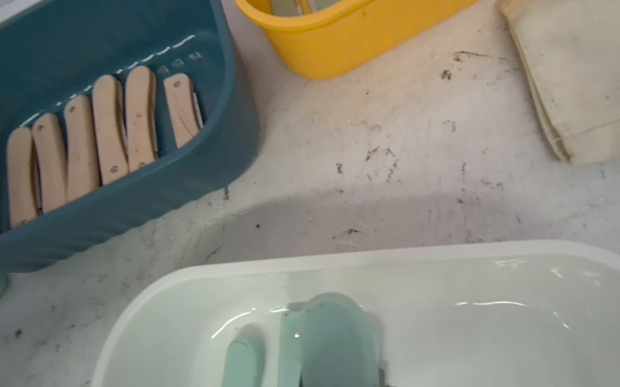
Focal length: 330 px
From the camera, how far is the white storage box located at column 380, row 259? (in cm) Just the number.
13.7
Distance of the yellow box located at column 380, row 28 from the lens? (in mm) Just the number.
222
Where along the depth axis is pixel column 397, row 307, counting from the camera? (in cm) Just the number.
18.7
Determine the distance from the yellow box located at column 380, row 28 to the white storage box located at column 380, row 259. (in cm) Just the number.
15.2
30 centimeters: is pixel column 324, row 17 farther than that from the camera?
nope
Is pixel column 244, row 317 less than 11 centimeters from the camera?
nope
